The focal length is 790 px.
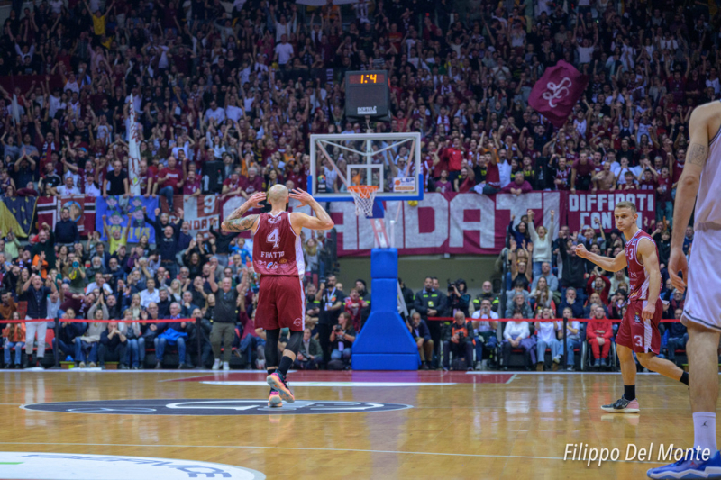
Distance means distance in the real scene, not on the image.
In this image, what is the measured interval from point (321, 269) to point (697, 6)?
43.7ft

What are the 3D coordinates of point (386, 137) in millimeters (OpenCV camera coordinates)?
(497, -1989, 15297)

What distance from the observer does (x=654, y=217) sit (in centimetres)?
1738

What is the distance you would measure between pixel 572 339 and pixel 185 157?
1074 centimetres

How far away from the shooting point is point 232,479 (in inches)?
161

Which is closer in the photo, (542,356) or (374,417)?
(374,417)

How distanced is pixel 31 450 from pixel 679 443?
4.36 metres

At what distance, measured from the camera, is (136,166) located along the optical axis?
66.3ft

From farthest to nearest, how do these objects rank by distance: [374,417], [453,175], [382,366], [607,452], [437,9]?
[437,9]
[453,175]
[382,366]
[374,417]
[607,452]

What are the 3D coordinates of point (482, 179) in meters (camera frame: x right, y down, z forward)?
(2.88, -1.42, 18.61)

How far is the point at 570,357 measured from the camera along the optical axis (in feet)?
50.2

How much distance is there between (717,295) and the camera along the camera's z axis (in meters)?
4.19

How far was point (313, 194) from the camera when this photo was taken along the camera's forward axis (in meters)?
15.3

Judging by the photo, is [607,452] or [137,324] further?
[137,324]

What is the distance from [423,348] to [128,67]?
13.5 m

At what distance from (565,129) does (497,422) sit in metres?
14.0

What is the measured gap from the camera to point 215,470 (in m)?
4.37

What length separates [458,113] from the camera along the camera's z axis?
20.7 meters

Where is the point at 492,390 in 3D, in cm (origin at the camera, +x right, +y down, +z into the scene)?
(171, 195, 1024)

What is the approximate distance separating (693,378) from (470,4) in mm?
21655

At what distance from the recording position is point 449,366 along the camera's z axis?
15.6 metres

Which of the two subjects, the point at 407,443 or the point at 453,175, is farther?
the point at 453,175

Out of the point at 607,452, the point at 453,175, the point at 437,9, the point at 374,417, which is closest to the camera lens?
the point at 607,452
